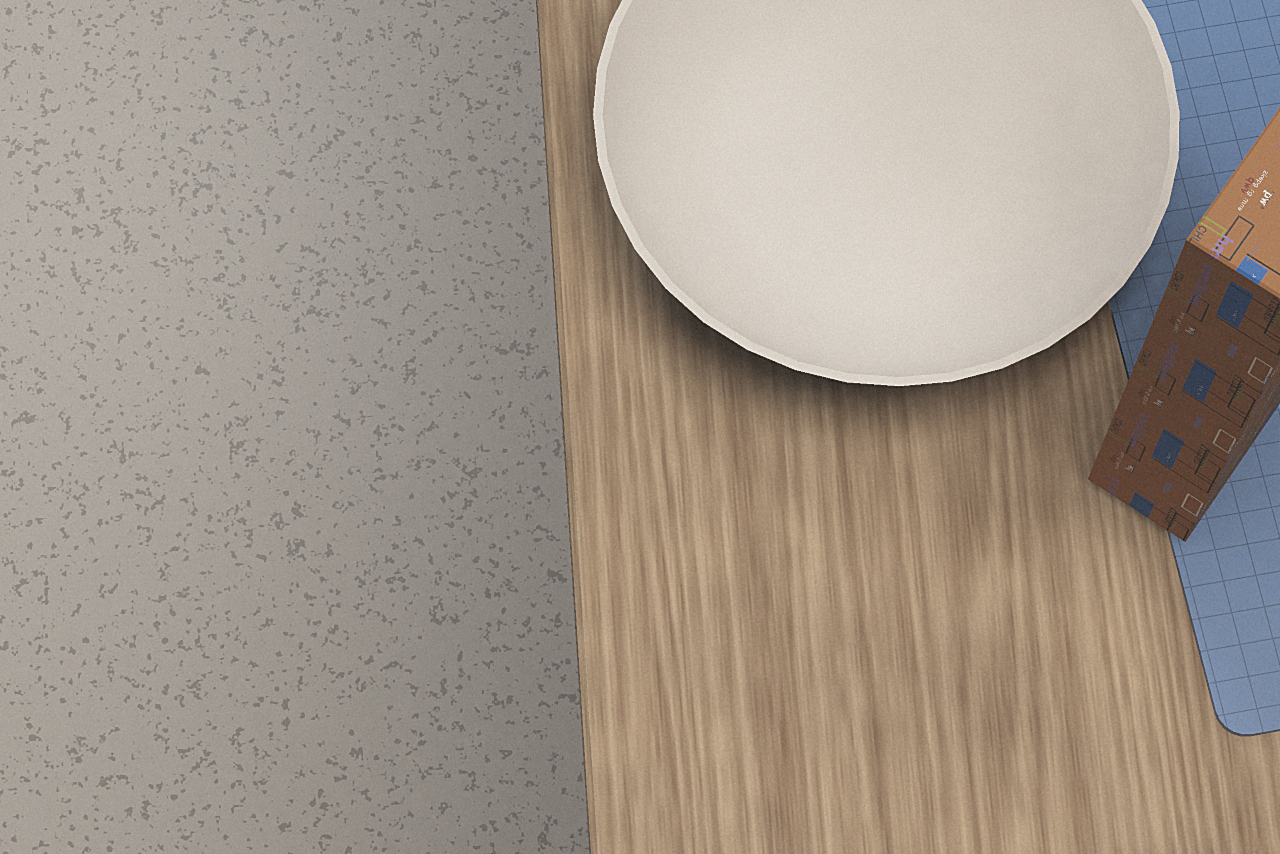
**what depth is the bowl located at (888, 171) at
Answer in a sentence.**
Judging by eye, the bowl located at (888, 171) is 1.134 meters from the camera.

**distance from camera to pixel (400, 13)? Answer in a sentence.**
The range from the camera to pixel (400, 13) is 1.889 meters.

**Tell me the distance from the viewpoint to pixel (37, 158). Answer in a sentence.**
Relative to the camera, pixel (37, 158) sits at a depth of 1.853 meters.

**Can you tell how far pixel (834, 322) is from the camera? Answer in a sentence.**
From the lens, pixel (834, 322) is about 1.107 meters away.

**Compute the depth of pixel (999, 166) in camera coordinates. Answer in a sentence.**
Pixel (999, 166) has a depth from the camera of 1.135 meters.

**Report the depth value at pixel (702, 2). Answer in a sentence.**
The depth of pixel (702, 2) is 1.137 meters.

**Could you estimate how far pixel (901, 217) is from the camera? Answer in a sentence.**
Pixel (901, 217) has a depth from the camera of 1.128 meters.

